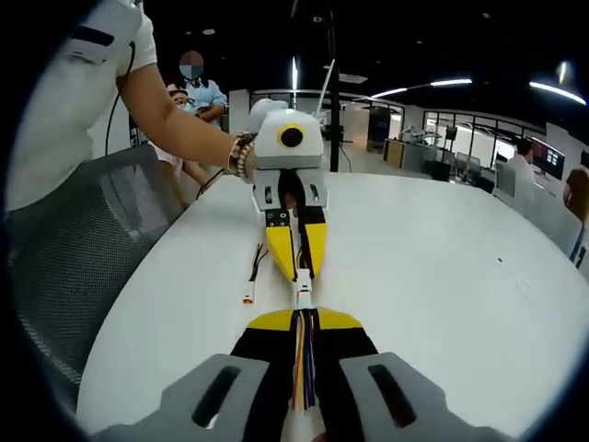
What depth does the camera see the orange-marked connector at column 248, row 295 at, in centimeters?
About 18.5cm
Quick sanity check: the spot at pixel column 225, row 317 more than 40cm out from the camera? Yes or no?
No
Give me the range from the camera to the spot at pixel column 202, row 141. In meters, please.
About 0.269m
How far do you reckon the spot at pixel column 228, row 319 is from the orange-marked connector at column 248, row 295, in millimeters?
About 36mm
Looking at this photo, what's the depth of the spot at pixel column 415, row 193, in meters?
About 0.488m
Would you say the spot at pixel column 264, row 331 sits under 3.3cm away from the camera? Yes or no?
No
